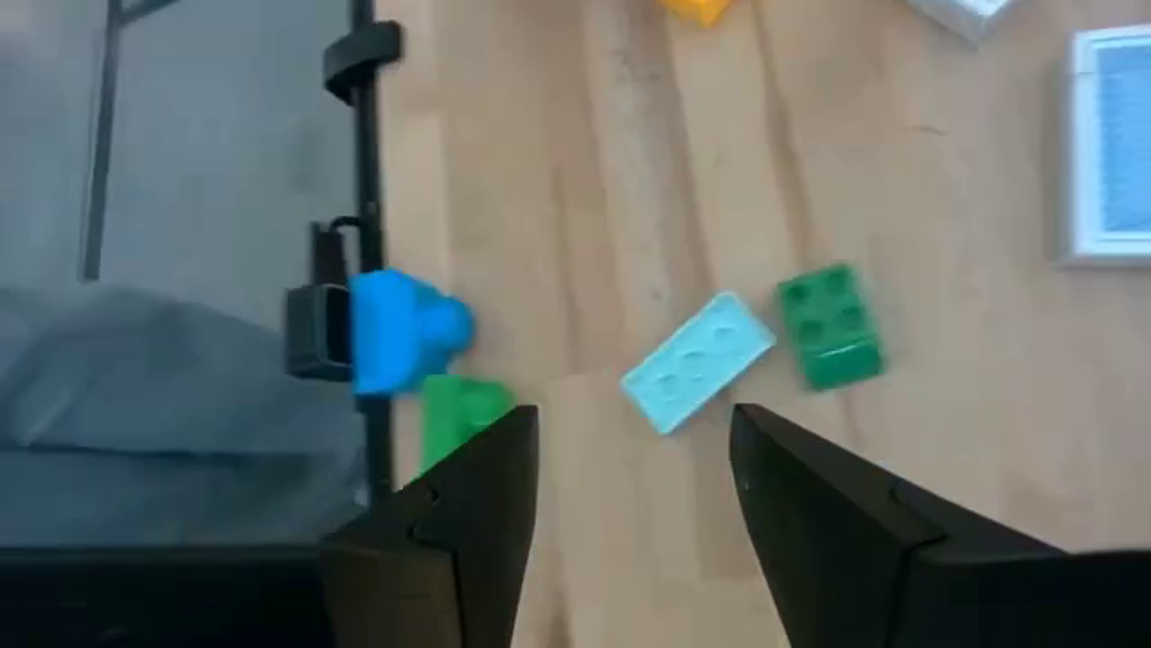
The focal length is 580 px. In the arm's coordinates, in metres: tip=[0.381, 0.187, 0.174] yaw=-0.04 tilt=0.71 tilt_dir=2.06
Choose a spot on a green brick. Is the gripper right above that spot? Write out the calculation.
Green brick: at (829, 323)
Spot straight below the gripper: (748, 451)
Offset right in the image ≈ 0.038 m
Offset up in the image ≈ 0.050 m
Image right, in the arm's axes = (cos(yaw), sin(yaw)) = (cos(-0.04), sin(-0.04)) = (0.999, -0.040)
Image up, in the arm's axes = (-sin(yaw), cos(yaw)) = (0.040, 0.999)
Move = offset right × image right + offset up × image up = 0.038 × (0.999, -0.040) + 0.050 × (0.040, 0.999) = (0.040, 0.048) m
Target = tip + move = (0.381, 0.187) + (0.040, 0.048) = (0.421, 0.235) m
Distance to move = √(0.040² + 0.048²) = 0.062 m
Lined up (within 0.02 m)? 0.062 ≥ 0.02, so no
